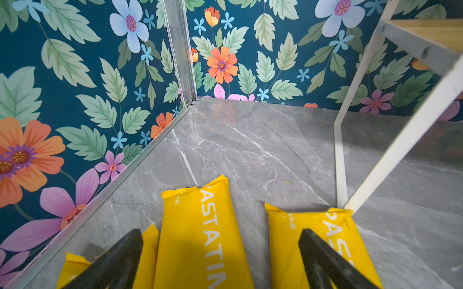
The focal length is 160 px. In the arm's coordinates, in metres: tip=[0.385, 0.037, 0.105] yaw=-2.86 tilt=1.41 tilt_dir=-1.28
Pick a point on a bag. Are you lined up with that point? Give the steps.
Bag: at (201, 256)
Going straight down, the gripper lands at: (223, 279)
Gap right in the image ≈ -0.020 m
Gap up in the image ≈ 0.016 m
Image right, in the arm's axes = (cos(yaw), sin(yaw)) = (cos(-2.86), sin(-2.86)) = (-0.961, -0.278)
Image up, in the arm's axes = (-sin(yaw), cos(yaw)) = (0.278, -0.961)
Move = gap right · image right + gap up · image up = -0.020 · (-0.961, -0.278) + 0.016 · (0.278, -0.961) = (0.024, -0.010) m
Target = tip + move = (0.385, 0.037) + (0.024, -0.010) = (0.409, 0.027) m
Distance to move = √(0.024² + (-0.010)²) = 0.026 m
Lined up (within 0.02 m)? 0.026 ≥ 0.02, so no
